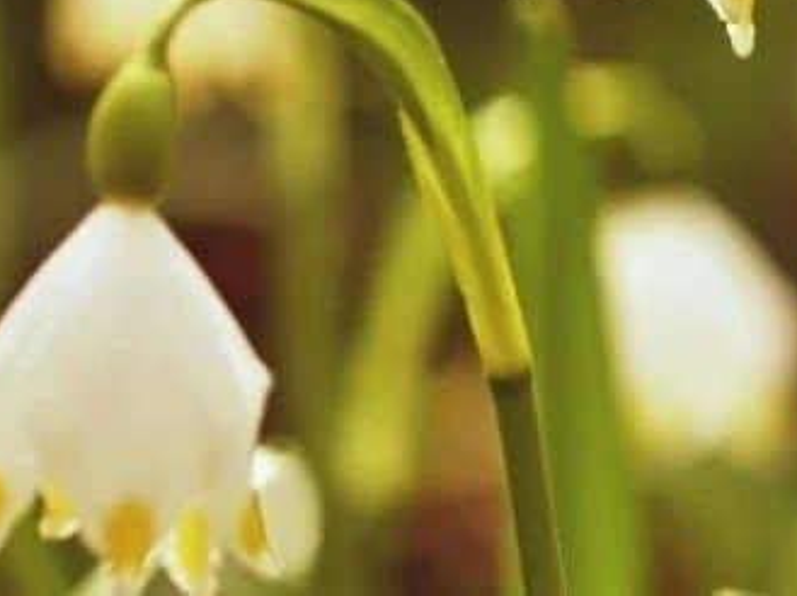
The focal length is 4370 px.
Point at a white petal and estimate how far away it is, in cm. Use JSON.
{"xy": [129, 384], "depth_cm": 27.3}
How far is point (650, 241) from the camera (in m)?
0.409
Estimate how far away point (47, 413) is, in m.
0.273
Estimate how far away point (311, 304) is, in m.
0.406
